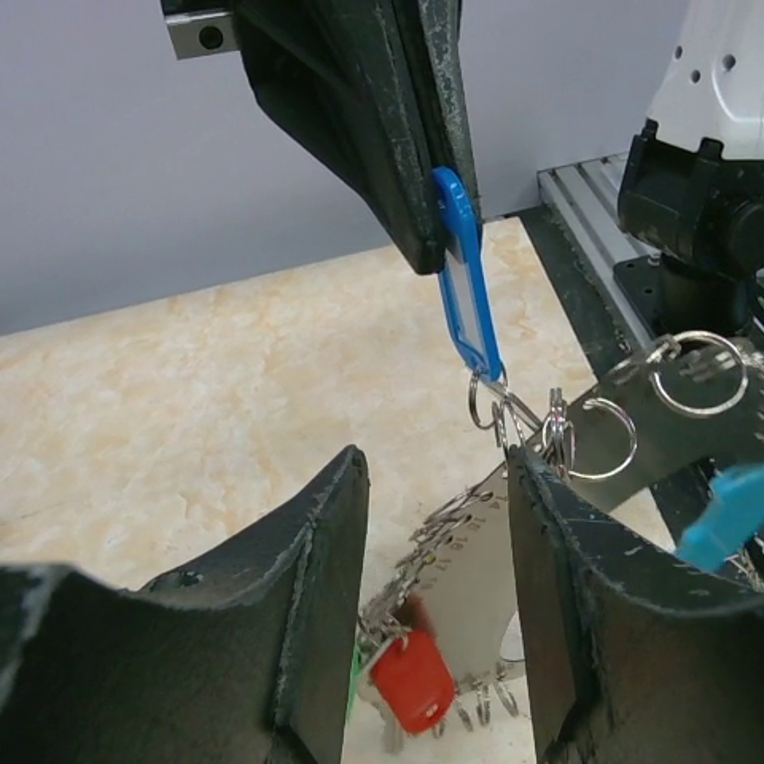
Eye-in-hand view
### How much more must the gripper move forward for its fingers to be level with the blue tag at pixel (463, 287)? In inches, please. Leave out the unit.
0.7

